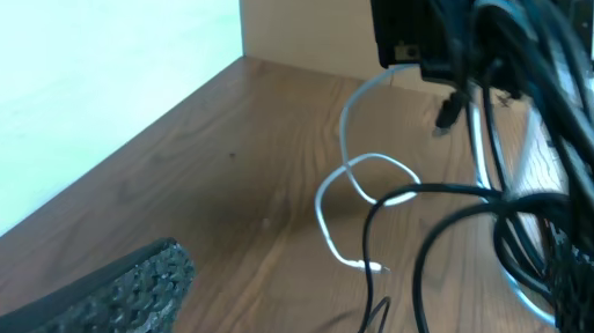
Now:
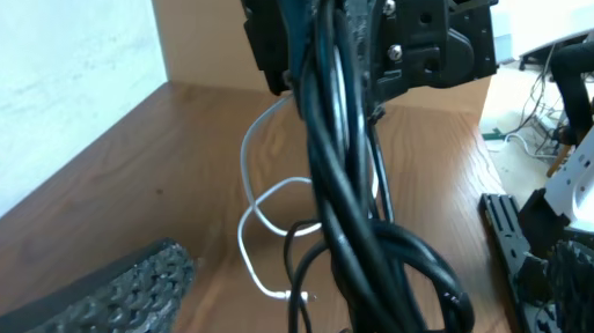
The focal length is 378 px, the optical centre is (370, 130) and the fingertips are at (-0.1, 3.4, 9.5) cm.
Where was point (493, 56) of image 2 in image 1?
[590, 51]
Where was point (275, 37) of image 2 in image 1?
[398, 13]
